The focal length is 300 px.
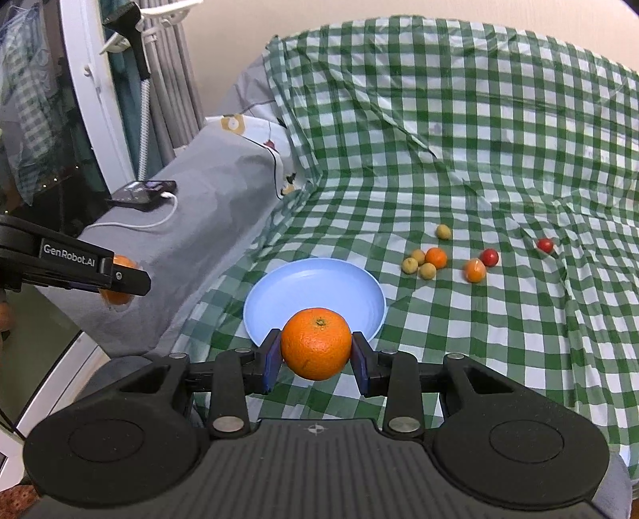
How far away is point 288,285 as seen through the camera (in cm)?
46.4

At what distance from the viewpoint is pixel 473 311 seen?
39.0 centimetres

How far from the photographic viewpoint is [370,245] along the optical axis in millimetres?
520

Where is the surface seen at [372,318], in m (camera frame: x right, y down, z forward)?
(0.074, 0.069, 0.397)

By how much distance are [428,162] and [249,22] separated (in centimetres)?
74.8

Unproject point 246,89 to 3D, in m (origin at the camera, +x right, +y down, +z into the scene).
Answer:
(-0.190, -0.474, 0.682)

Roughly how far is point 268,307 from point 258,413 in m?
0.160

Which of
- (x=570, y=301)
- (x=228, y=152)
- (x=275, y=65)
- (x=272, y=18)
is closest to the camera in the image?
(x=570, y=301)

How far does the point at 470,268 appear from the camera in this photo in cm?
43.1

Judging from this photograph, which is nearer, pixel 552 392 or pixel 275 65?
pixel 552 392

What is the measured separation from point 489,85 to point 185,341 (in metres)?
0.790

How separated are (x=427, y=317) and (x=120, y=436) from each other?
0.405 m

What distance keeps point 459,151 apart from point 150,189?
66.2cm

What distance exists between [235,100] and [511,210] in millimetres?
749

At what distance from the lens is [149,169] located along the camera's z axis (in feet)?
2.738

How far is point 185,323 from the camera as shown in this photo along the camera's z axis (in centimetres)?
39.6

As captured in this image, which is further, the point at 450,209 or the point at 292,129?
the point at 292,129

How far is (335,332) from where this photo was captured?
131 mm

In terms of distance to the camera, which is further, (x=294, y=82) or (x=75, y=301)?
(x=294, y=82)

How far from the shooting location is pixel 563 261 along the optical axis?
40.8 centimetres

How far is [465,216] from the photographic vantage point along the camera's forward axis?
560 mm

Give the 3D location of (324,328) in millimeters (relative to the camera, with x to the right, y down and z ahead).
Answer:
(3, 27, 131)

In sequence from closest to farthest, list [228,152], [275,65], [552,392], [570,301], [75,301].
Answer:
1. [552,392]
2. [75,301]
3. [570,301]
4. [228,152]
5. [275,65]
